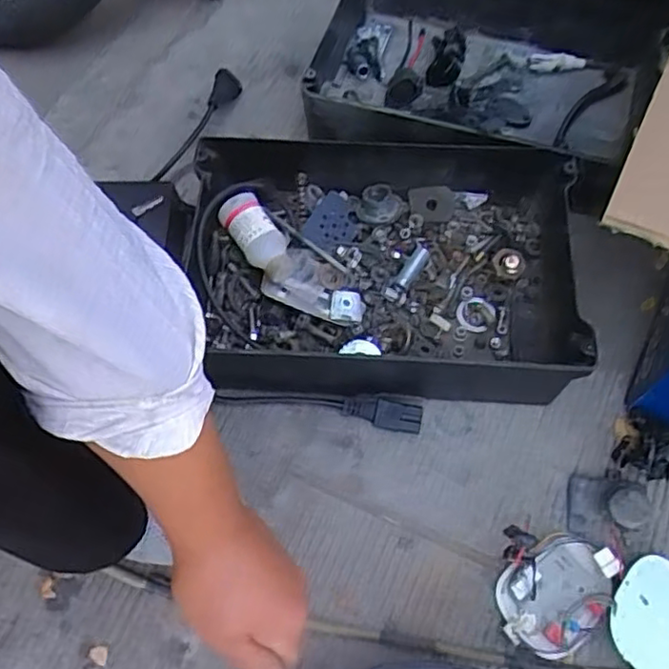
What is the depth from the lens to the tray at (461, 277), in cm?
57.2
